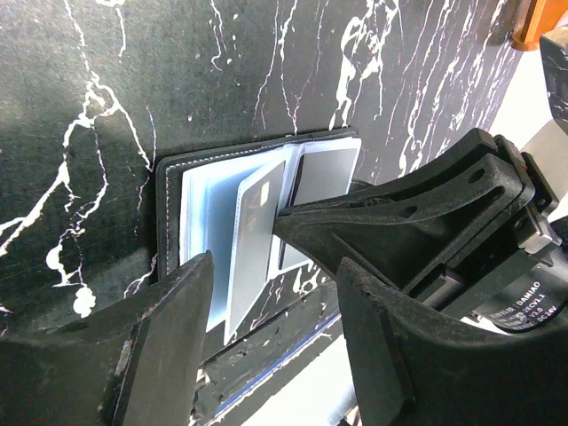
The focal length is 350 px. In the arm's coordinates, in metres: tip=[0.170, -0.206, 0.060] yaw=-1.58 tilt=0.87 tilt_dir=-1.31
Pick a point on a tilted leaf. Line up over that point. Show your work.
Tilted leaf: at (253, 240)
Where the gripper would land: (221, 225)
Gap right in the image: about 0.016 m
Gap up in the image: about -0.018 m
Image right, in the arm's axes = (cos(yaw), sin(yaw)) = (cos(-1.58), sin(-1.58)) = (-0.009, -1.000)
Image up, in the arm's axes = (-sin(yaw), cos(yaw)) = (1.000, -0.009)
Move = gap right * image right + gap up * image up = 0.016 * (-0.009, -1.000) + (-0.018) * (1.000, -0.009) = (-0.018, -0.016) m
Goal = tip + move = (0.170, -0.206) + (-0.018, -0.016) = (0.152, -0.222) m
Length of the move = sqrt((-0.018)^2 + (-0.016)^2) = 0.024 m
Lined up to begin with (within 0.02 m)? 0.024 >= 0.02, so no
